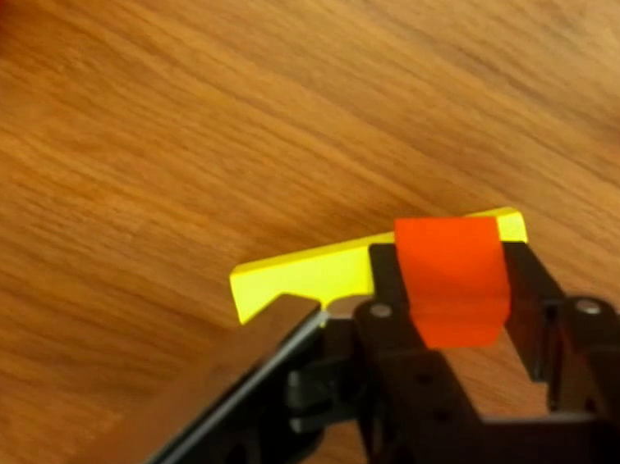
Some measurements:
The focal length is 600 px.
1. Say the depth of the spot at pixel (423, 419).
0.087 meters
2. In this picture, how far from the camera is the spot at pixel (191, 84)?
0.193 meters
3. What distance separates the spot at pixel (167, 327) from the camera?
0.210 meters
